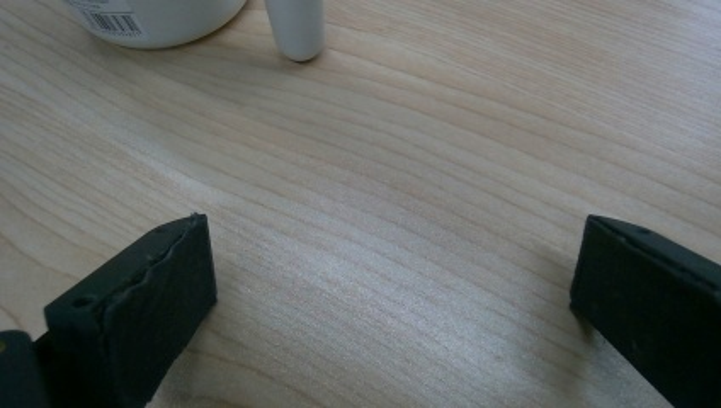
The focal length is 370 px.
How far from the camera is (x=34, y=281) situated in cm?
9.7

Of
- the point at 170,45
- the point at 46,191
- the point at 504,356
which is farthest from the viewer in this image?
the point at 170,45

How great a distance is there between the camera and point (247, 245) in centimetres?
10.1

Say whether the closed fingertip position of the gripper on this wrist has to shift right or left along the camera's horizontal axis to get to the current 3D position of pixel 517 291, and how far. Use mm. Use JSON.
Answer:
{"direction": "right", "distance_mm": 32}

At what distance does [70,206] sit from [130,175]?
1.8 cm

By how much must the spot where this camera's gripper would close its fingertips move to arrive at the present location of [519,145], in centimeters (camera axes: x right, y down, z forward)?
(4.1, -2.5, 0.4)

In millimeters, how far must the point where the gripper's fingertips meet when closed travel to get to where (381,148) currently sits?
24

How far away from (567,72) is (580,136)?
29 mm

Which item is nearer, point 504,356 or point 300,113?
point 504,356

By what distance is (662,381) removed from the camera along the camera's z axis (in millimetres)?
62

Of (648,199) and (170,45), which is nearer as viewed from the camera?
(648,199)

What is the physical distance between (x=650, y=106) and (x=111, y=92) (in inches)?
7.21

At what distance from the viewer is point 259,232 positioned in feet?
0.337

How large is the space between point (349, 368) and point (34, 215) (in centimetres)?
9.9

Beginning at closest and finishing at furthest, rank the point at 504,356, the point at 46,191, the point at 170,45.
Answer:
1. the point at 504,356
2. the point at 46,191
3. the point at 170,45

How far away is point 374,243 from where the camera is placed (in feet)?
0.332

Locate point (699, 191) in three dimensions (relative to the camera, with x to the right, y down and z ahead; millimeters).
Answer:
(100, -4, 108)

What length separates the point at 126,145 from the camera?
116 mm

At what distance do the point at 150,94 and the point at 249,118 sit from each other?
0.121 feet

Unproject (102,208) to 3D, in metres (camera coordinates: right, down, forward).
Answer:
(-0.074, 0.001, 0.106)

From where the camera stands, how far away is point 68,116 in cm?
12.1

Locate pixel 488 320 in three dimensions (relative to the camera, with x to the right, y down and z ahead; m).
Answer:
(0.032, 0.029, 0.092)

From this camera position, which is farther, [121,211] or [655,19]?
[655,19]

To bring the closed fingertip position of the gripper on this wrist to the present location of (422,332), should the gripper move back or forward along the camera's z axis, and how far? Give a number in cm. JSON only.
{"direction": "back", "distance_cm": 2.2}

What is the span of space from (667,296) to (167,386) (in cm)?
9.6

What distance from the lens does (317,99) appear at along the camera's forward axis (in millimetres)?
125

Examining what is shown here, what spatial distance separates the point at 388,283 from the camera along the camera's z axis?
0.096 m
